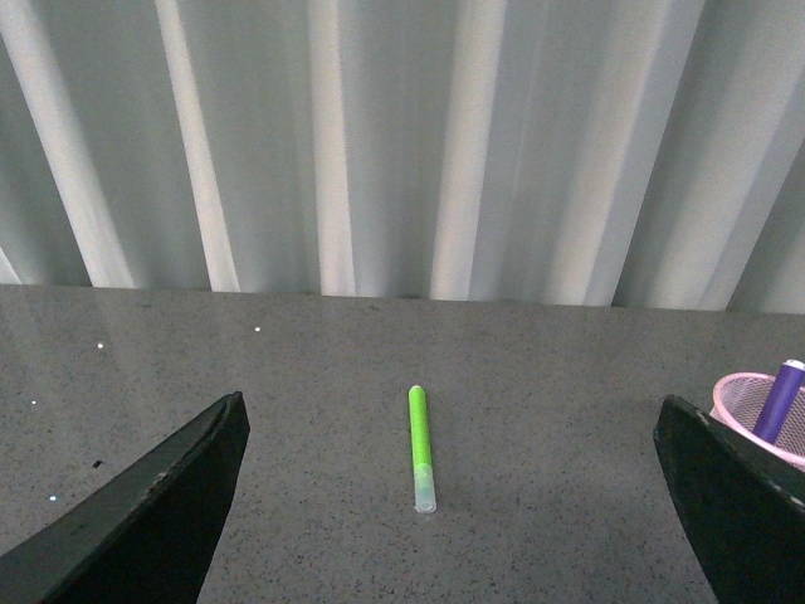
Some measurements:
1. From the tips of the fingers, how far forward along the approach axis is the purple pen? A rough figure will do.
23 centimeters.
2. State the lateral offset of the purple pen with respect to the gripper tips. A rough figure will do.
Right by 29 centimeters.
